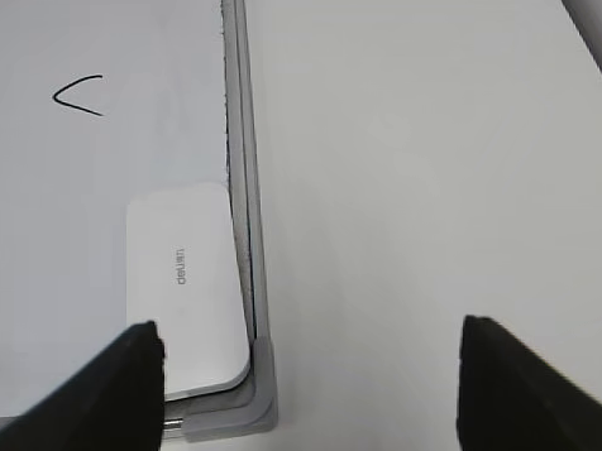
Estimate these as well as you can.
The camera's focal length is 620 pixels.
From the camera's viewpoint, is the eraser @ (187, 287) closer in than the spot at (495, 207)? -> yes
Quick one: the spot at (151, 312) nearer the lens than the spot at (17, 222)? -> yes
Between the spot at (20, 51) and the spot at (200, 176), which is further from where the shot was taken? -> spot at (20, 51)
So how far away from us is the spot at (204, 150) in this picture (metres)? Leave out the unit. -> 0.417
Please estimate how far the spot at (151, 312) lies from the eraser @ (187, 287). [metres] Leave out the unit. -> 0.024
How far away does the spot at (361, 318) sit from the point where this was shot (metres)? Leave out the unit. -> 0.359
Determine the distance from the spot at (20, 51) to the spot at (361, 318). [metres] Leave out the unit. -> 0.345
